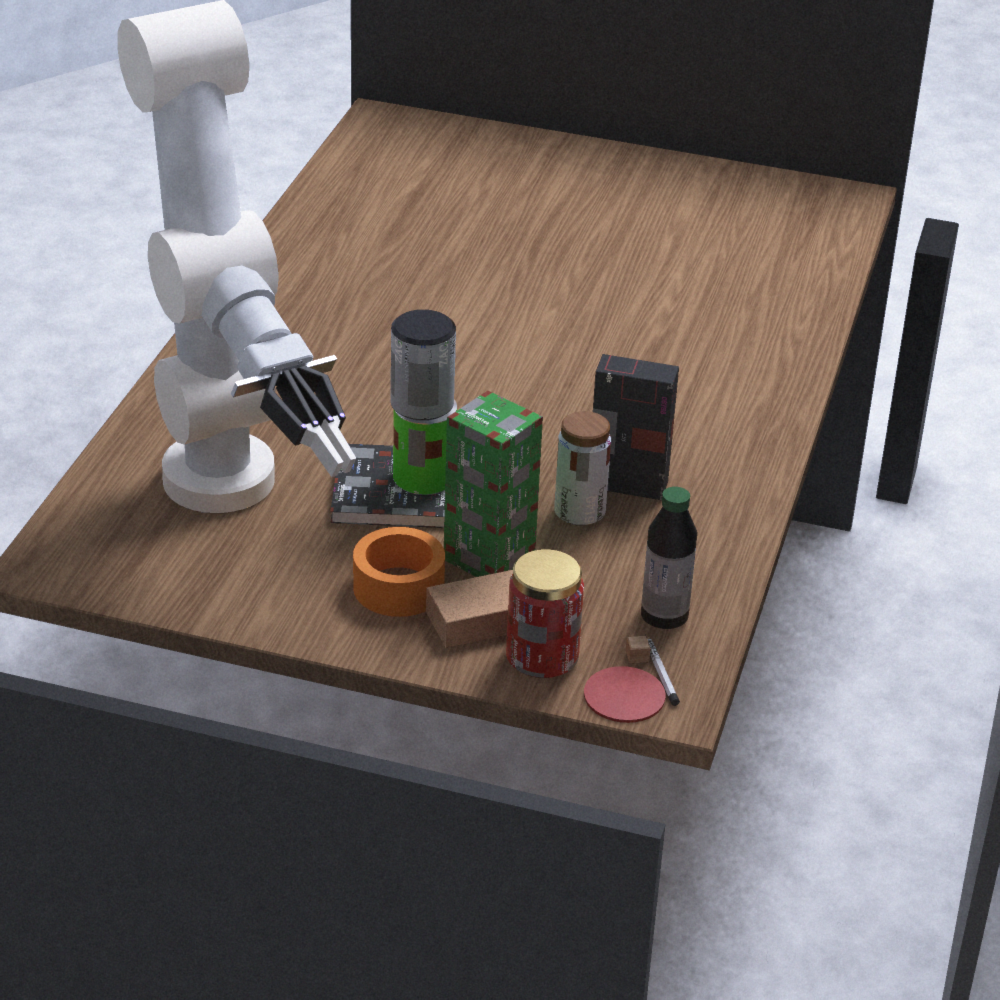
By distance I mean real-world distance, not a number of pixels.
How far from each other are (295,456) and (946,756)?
1138 mm

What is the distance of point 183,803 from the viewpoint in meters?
2.20

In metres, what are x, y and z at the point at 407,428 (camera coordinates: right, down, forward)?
(-0.107, -0.083, 2.698)

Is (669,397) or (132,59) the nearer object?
(132,59)

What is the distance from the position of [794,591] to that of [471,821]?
167.0cm

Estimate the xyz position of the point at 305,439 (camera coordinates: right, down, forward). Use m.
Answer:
(-0.203, -0.063, 2.432)

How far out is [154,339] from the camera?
4.22 meters

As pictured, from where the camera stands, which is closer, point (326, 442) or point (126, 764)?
point (126, 764)

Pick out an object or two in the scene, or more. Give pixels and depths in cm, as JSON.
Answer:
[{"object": "can", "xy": [422, 364], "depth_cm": 263.5}]

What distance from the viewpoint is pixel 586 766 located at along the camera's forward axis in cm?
334.3

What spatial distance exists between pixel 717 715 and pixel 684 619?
155 mm

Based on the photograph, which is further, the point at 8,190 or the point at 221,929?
the point at 8,190

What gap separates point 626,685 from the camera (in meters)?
2.51

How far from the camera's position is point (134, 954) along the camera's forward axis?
7.693ft

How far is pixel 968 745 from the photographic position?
3.41 meters

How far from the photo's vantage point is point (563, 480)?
271.1 cm

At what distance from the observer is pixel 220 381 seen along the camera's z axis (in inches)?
104.81

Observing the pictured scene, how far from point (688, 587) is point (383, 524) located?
0.39 metres
